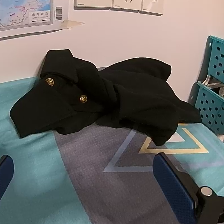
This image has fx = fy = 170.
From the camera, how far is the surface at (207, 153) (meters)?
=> 0.289 m.
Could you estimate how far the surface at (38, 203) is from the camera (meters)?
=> 0.180 m.
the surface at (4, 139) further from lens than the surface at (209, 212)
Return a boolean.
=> True
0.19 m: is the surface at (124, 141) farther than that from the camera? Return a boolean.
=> True
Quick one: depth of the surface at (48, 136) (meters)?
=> 0.269 m.
